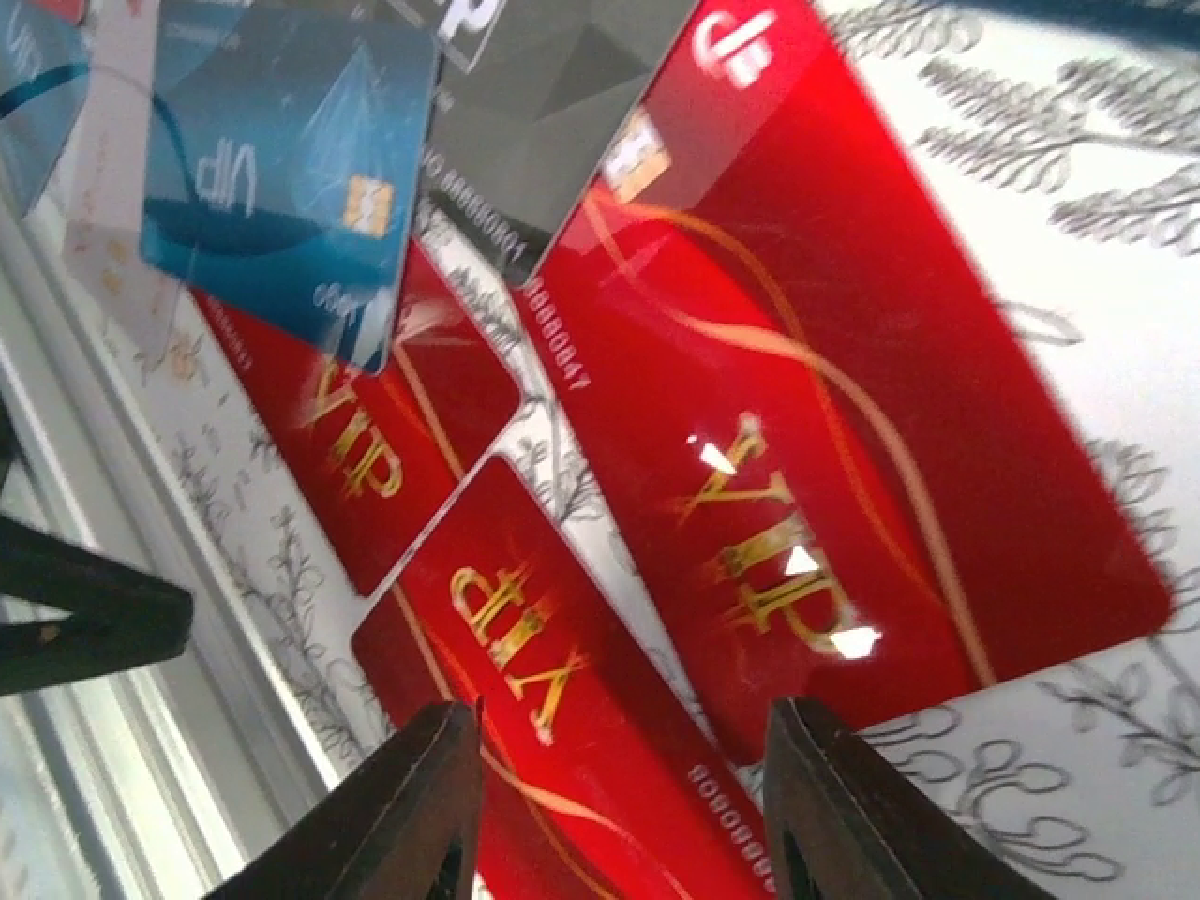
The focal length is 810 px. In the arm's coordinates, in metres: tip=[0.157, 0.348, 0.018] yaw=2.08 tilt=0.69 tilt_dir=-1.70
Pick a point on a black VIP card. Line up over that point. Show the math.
Black VIP card: pixel (550, 66)
Spot straight below the gripper: (683, 713)
Offset right in the image ≈ -0.018 m
Offset up in the image ≈ 0.086 m
Image right, in the arm's axes = (cos(yaw), sin(yaw)) = (cos(2.08), sin(2.08)) = (-0.487, 0.873)
Image up, in the arm's axes = (-sin(yaw), cos(yaw)) = (-0.873, -0.487)
Move = offset right × image right + offset up × image up = -0.018 × (-0.487, 0.873) + 0.086 × (-0.873, -0.487) = (-0.066, -0.058) m
Goal = tip + move = (0.157, 0.348) + (-0.066, -0.058) = (0.091, 0.290) m
Distance to move = √((-0.066)² + (-0.058)²) = 0.088 m
Lined up before moving (within 0.02 m)? 0.088 ≥ 0.02, so no
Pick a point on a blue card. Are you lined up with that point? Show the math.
Blue card: pixel (295, 89)
Spot straight below the gripper: (683, 713)
Offset right in the image ≈ -0.075 m
Offset up in the image ≈ 0.097 m
Image right, in the arm's axes = (cos(yaw), sin(yaw)) = (cos(2.08), sin(2.08)) = (-0.487, 0.873)
Image up, in the arm's axes = (-sin(yaw), cos(yaw)) = (-0.873, -0.487)
Move = offset right × image right + offset up × image up = -0.075 × (-0.487, 0.873) + 0.097 × (-0.873, -0.487) = (-0.048, -0.113) m
Goal = tip + move = (0.157, 0.348) + (-0.048, -0.113) = (0.109, 0.235) m
Distance to move = √((-0.048)² + (-0.113)²) = 0.123 m
Lined up (within 0.02 m)? 0.123 ≥ 0.02, so no
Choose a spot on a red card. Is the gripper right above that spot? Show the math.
Red card: pixel (621, 816)
Spot straight below the gripper: (683, 713)
Offset right in the image ≈ -0.011 m
Offset up in the image ≈ -0.017 m
Image right, in the arm's axes = (cos(yaw), sin(yaw)) = (cos(2.08), sin(2.08)) = (-0.487, 0.873)
Image up, in the arm's axes = (-sin(yaw), cos(yaw)) = (-0.873, -0.487)
Move = offset right × image right + offset up × image up = -0.011 × (-0.487, 0.873) + (-0.017) × (-0.873, -0.487) = (0.020, -0.001) m
Goal = tip + move = (0.157, 0.348) + (0.020, -0.001) = (0.177, 0.347) m
Distance to move = √(0.020² + (-0.001)²) = 0.02002 m
Lined up (within 0.02 m)? 0.02002 ≥ 0.02, so no
